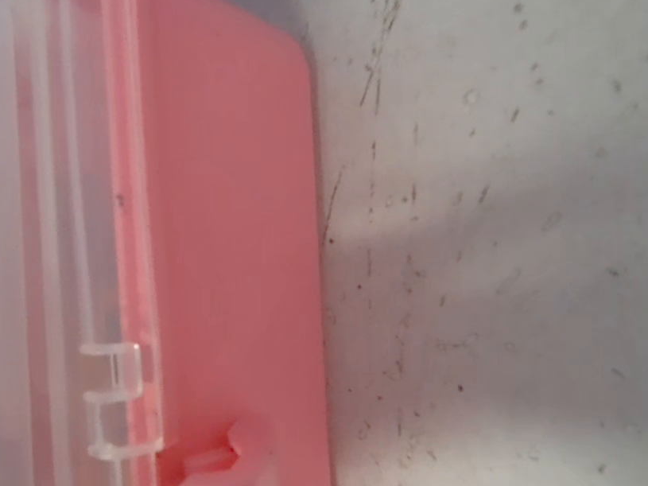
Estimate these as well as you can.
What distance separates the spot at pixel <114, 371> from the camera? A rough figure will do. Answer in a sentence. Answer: The estimated depth of the spot at pixel <114, 371> from the camera is 94 mm.
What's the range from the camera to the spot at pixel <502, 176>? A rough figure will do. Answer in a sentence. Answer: Looking through the camera, the spot at pixel <502, 176> is about 137 mm away.
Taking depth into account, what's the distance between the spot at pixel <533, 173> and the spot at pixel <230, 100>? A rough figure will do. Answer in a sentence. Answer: The spot at pixel <533, 173> and the spot at pixel <230, 100> are 71 mm apart.
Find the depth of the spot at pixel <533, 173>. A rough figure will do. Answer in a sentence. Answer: The range from the camera to the spot at pixel <533, 173> is 133 mm.
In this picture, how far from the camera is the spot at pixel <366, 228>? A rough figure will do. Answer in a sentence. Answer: The spot at pixel <366, 228> is at a depth of 156 mm.
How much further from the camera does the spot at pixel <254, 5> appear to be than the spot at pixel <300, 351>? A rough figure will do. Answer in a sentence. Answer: The spot at pixel <254, 5> is farther from the camera than the spot at pixel <300, 351> by 34 mm.
